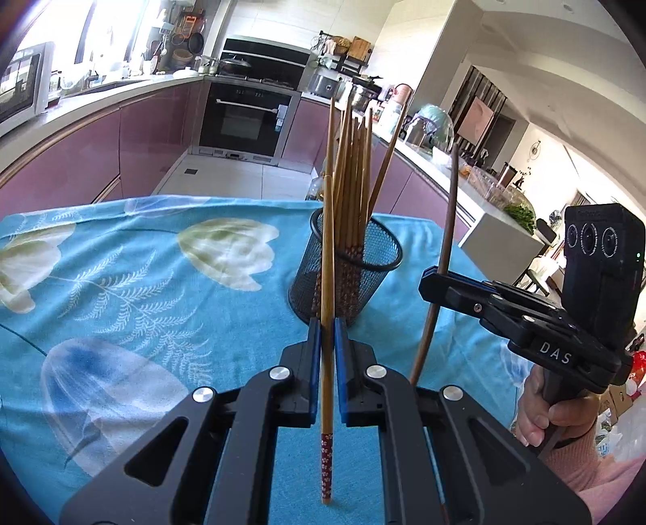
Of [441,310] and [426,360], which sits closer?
[426,360]

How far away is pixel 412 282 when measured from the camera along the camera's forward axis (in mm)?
363

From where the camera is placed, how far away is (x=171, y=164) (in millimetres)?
1582

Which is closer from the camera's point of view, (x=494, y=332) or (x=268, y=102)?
(x=494, y=332)

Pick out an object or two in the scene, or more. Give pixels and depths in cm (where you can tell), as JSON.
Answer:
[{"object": "black mesh cup", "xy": [347, 279]}, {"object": "blue cloth", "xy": [120, 290], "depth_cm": 18.2}, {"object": "pink sleeve", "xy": [580, 464]}, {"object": "light wooden chopstick", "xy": [328, 258], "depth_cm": 13.5}]

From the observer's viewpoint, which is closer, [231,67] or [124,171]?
[124,171]

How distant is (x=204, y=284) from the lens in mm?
235

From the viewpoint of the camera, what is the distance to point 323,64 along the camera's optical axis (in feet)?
6.63

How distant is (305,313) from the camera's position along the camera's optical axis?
0.24 m

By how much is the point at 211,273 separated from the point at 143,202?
0.527ft

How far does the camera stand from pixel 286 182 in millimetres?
2122

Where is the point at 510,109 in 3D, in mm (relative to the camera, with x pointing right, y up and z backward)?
(3192, 2621, -2779)

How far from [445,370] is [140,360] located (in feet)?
1.05

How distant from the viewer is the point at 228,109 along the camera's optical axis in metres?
1.80

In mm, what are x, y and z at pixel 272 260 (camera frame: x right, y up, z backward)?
(-64, 0, -297)

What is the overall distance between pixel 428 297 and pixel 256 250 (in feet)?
0.71

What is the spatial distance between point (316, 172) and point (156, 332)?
229.5 centimetres

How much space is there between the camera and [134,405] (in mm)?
121
